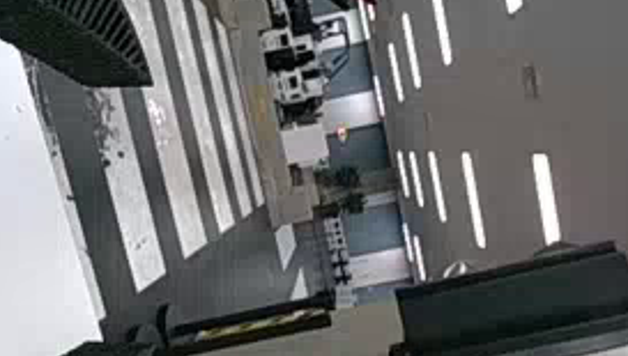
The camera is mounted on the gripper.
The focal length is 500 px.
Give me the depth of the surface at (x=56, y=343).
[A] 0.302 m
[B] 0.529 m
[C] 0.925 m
B
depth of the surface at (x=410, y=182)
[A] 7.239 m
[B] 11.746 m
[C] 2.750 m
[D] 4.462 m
B
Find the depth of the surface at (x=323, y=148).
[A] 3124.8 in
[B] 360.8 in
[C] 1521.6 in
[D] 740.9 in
B
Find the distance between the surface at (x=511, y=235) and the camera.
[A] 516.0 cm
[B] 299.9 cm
A
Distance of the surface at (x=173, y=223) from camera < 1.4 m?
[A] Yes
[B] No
B
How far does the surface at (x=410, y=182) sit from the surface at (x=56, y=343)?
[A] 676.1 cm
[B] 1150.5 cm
B
